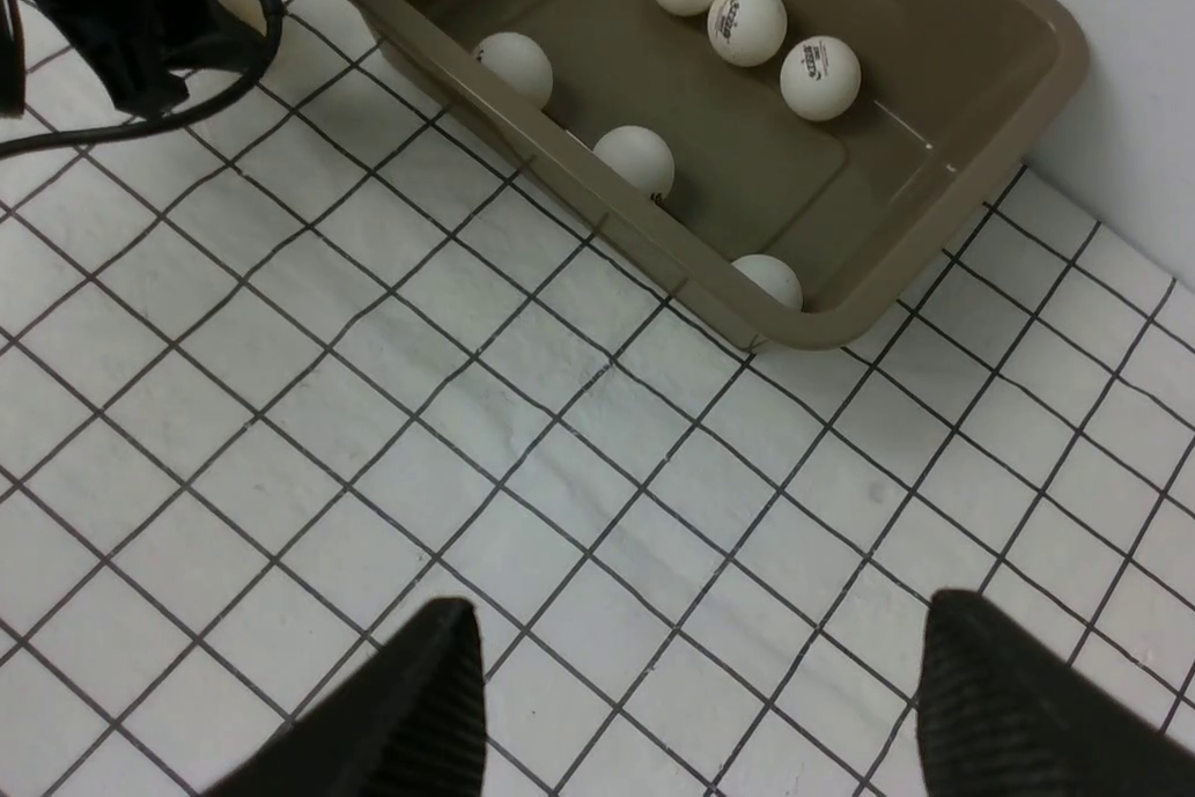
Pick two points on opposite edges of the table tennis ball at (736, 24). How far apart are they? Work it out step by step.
Actual size: about 4.0 cm
Edge pixels: (707, 24), (786, 24)
Size in pixels = 786 - 707 = 79 px
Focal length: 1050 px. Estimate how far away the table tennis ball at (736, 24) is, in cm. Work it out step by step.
Depth = focal length * actual size / size in pixels = 1050 * 4.0 / 79 = 53.2 cm
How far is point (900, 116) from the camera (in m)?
0.557
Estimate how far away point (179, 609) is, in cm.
41.3
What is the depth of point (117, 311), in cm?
45.1
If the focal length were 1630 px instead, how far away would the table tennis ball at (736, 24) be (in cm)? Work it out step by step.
Depth = focal length * actual size / size in pixels = 1630 * 4.0 / 79 = 82.5 cm
